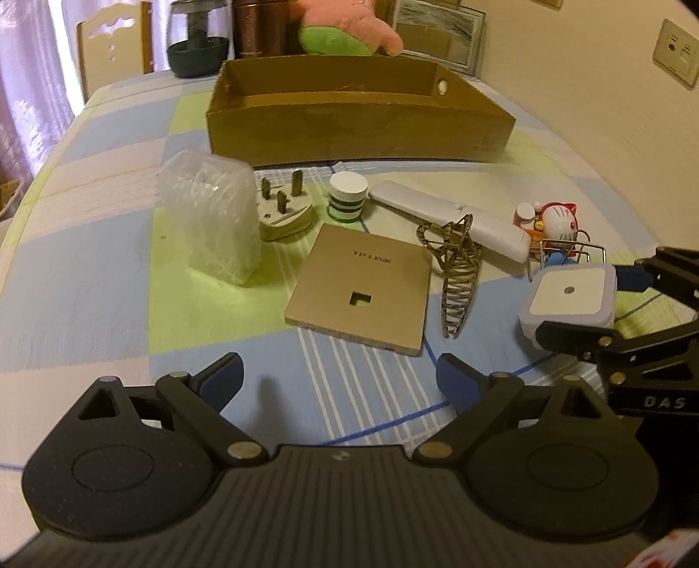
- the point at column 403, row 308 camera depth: 21 centimeters
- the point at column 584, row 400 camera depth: 7 centimeters
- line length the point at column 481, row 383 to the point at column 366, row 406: 9 centimeters
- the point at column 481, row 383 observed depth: 10 centimeters
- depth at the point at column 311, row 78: 41 centimeters
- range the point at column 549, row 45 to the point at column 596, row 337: 60 centimeters
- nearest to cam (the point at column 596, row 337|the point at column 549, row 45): the point at column 596, row 337
